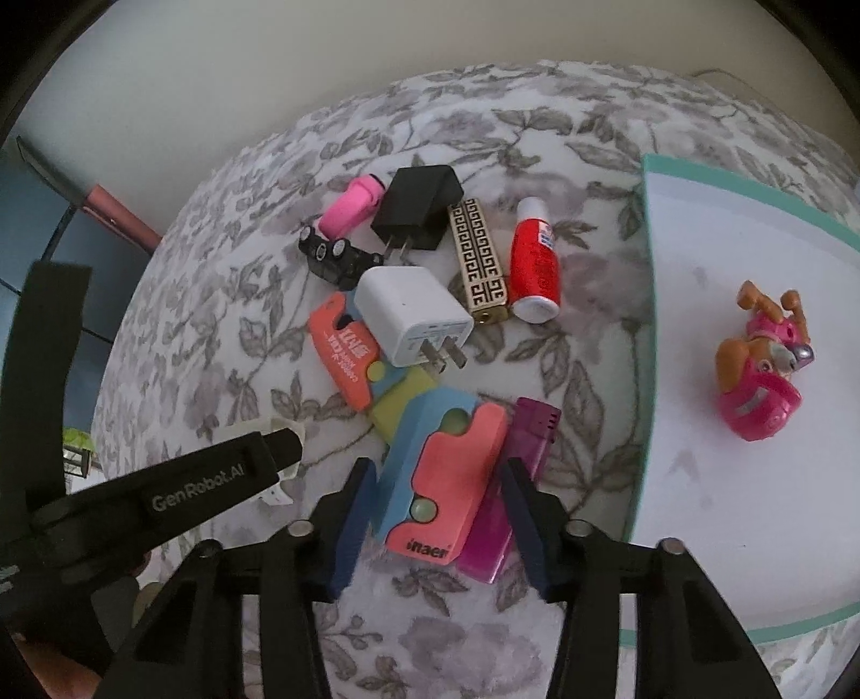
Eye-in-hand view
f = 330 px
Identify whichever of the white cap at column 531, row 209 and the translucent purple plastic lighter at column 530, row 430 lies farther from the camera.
white cap
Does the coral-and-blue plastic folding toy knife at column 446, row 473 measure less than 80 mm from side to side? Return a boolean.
True
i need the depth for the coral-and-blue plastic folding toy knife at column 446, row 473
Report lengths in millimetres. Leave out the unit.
124
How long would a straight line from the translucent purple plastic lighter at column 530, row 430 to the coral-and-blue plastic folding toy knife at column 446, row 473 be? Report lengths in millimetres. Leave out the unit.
38
